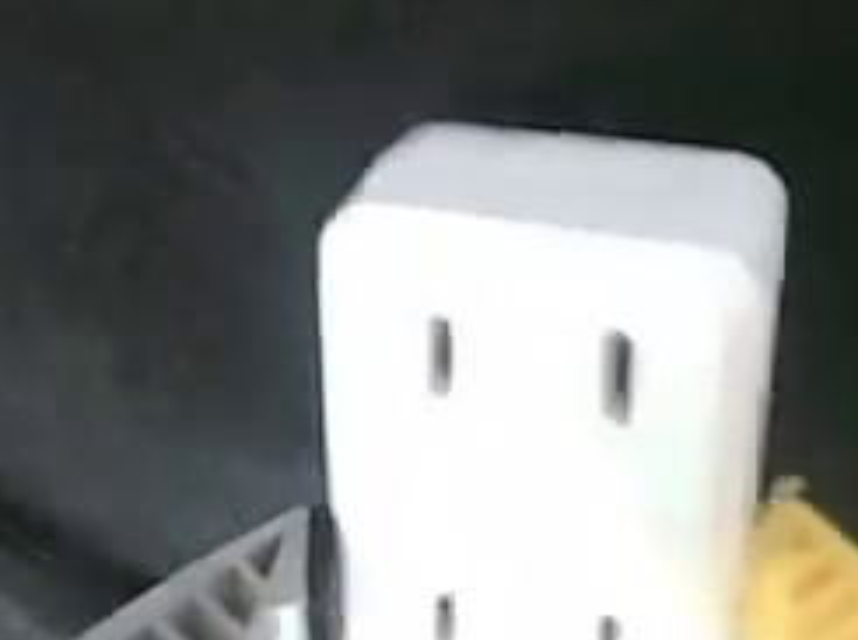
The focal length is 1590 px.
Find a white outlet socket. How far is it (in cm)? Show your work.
Pixel: (551, 494)
Endpoints: (322, 460), (750, 506)
Apparent span = sqrt((750 - 322)^2 + (506 - 460)^2) = 430 px
Actual span ≈ 3.1 cm
Distance = focal length * actual span / apparent span = 1590 * 3.1 / 430 = 11.5 cm
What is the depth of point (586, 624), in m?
0.118
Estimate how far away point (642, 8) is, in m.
0.121
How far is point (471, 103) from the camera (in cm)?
12.4
